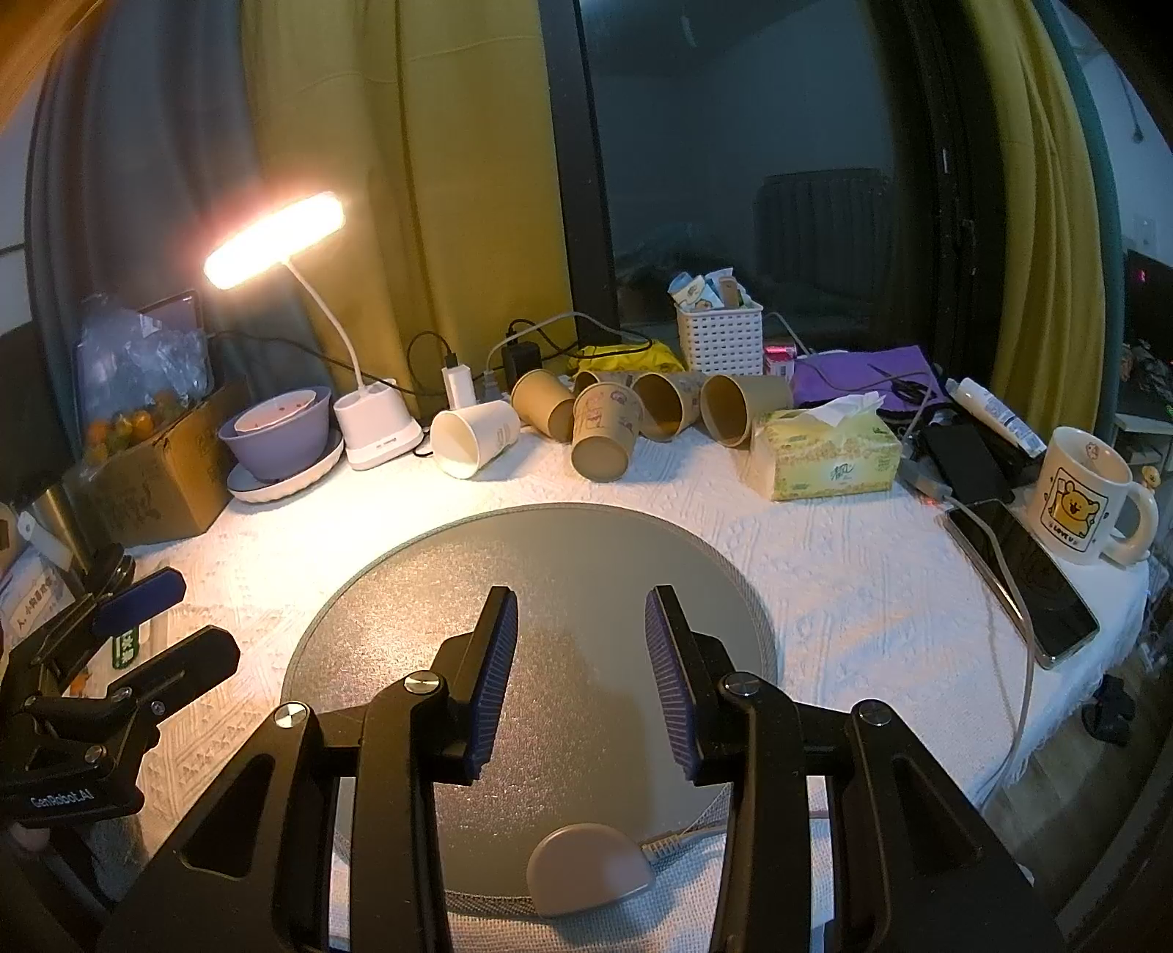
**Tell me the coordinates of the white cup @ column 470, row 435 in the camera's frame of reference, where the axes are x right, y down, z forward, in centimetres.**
(-10.9, -4.5, 43.2)

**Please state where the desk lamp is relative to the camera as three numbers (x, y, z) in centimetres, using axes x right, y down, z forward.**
(-26.3, -7.2, 53.5)

